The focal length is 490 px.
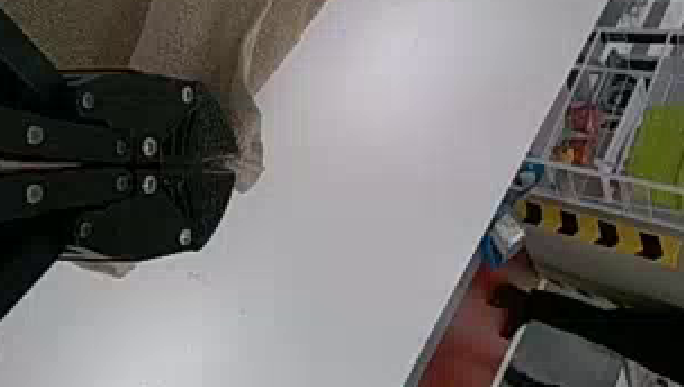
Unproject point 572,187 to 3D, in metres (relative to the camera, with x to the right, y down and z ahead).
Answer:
(0.901, -0.021, 1.818)

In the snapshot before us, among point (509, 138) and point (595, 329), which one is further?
point (595, 329)

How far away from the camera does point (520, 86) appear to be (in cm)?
60.1

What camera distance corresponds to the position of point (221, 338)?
370 millimetres

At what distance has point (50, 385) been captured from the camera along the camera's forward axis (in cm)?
29.7

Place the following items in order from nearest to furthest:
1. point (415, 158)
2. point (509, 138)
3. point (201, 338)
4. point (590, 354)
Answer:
1. point (201, 338)
2. point (415, 158)
3. point (509, 138)
4. point (590, 354)

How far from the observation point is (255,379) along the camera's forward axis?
401mm

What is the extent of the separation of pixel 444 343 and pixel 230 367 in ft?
6.967

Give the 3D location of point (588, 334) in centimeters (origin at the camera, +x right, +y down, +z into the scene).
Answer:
(128.4, 73.5, 245.4)

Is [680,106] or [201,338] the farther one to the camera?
[680,106]

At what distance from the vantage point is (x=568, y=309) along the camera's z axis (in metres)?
2.521

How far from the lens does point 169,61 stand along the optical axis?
274 mm

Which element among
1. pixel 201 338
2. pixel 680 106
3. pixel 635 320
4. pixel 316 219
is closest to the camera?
pixel 201 338

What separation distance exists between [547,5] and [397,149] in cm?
33.9

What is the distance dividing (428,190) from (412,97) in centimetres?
10.4

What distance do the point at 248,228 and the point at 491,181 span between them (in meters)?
0.349

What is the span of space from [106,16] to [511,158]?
1.646ft

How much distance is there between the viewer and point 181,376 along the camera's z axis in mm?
354

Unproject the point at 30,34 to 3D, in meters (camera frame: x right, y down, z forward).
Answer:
(-0.145, -0.075, 0.242)

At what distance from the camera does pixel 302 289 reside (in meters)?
0.414

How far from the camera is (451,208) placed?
544mm

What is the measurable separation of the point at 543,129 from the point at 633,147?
0.376 m

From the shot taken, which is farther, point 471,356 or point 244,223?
point 471,356
